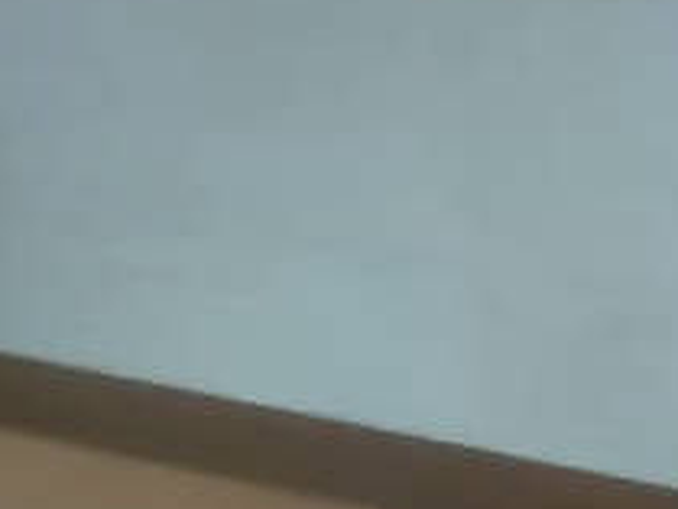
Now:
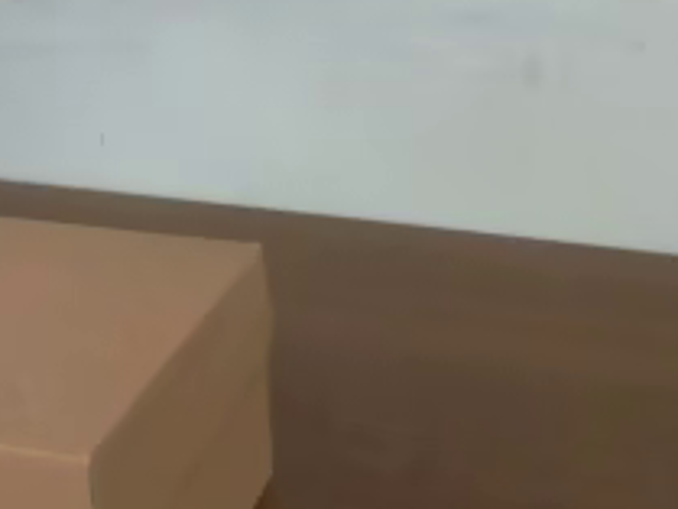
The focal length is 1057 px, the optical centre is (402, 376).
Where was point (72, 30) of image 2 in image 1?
[215, 260]
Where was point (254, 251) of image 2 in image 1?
out of view
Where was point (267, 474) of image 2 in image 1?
out of view
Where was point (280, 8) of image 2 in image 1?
[402, 257]
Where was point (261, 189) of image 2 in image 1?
[369, 410]
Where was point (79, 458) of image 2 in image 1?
out of view
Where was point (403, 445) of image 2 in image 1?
out of view
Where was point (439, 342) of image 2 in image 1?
out of view
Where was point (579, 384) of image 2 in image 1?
out of view
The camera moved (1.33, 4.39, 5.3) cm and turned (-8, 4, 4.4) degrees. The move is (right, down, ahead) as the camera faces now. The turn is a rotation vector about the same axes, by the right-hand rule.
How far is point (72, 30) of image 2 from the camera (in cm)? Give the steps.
Same point in image 1: (215, 260)
Lens distortion: small
Corrected for the turn = (215, 260) rotated by (8, -4, -4.4) degrees = (118, 123)
Shift in y = 123 - 30 = 93 px
Pixels from centre = 123 - 376 = -253 px
Depth = (focal length * move down - pixels from centre * move ahead) / shift = (1057 * 4.39 - (-253) * 5.3) / 93 = (4640.23 - (-1340.9)) / 93 = 5981.13 / 93 = 64.3 cm
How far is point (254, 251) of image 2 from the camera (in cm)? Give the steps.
Same point in image 1: out of view, so can't triangulate
Estimated depth: about 36.3 cm
